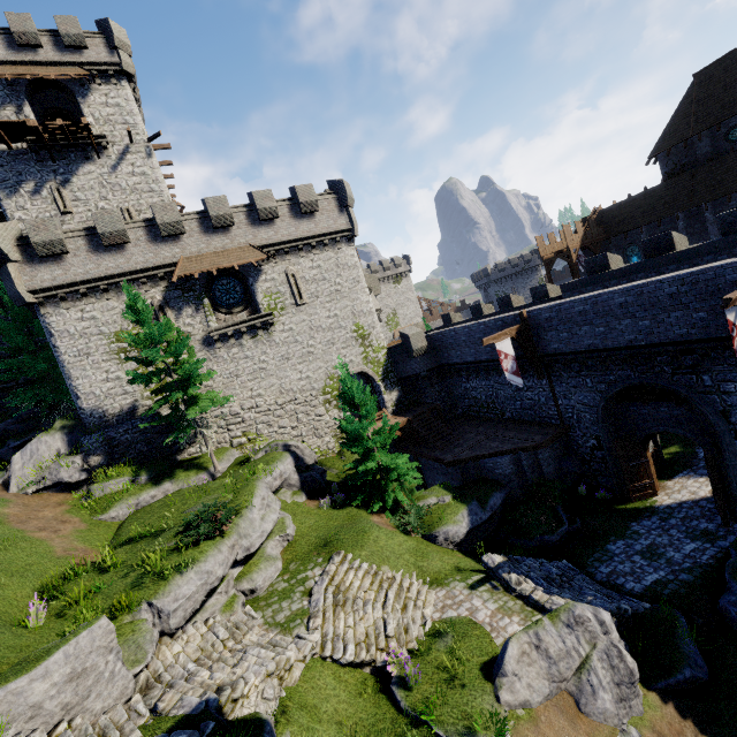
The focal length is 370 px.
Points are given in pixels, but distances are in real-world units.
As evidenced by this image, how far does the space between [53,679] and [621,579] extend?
57.5 ft

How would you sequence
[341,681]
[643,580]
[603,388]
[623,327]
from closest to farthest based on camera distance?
[341,681] < [643,580] < [623,327] < [603,388]

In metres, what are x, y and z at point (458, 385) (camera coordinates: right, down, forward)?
(7.02, 1.30, 28.62)

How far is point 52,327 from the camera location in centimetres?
2002

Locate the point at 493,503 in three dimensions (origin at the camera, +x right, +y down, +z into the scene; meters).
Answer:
(6.29, 6.81, 18.55)

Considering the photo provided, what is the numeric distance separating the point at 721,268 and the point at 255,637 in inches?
775

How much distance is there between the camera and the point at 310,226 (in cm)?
2609

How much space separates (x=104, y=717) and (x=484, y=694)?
864cm

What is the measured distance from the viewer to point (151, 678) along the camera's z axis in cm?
888

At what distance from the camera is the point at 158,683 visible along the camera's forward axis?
892 cm

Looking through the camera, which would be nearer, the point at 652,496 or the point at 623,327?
the point at 623,327

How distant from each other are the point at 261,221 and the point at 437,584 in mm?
23092

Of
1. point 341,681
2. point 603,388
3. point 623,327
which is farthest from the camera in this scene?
point 603,388

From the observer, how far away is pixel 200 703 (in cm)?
779

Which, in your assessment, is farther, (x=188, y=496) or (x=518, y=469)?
(x=518, y=469)

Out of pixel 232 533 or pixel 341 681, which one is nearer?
pixel 341 681

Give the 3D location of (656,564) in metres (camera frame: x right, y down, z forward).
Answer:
(11.36, 7.73, 14.52)

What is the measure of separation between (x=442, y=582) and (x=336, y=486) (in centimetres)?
761

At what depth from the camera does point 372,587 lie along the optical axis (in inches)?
520

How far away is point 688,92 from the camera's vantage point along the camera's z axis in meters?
34.0

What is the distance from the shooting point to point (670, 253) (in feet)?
55.7

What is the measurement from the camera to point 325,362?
26.5 m

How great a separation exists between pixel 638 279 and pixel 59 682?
83.0ft
